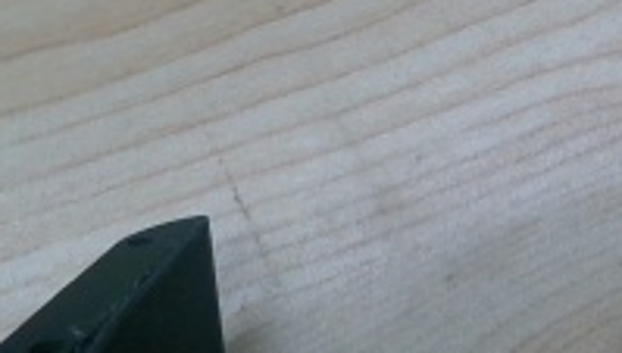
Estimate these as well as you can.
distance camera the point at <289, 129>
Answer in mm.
About 125mm.
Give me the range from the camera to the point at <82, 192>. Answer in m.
Roughly 0.124m.
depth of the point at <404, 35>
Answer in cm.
That's 13.3cm.
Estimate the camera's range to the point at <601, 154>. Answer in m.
0.113m, roughly.
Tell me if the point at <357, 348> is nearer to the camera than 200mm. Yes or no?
Yes.
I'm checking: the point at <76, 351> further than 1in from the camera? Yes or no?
Yes.
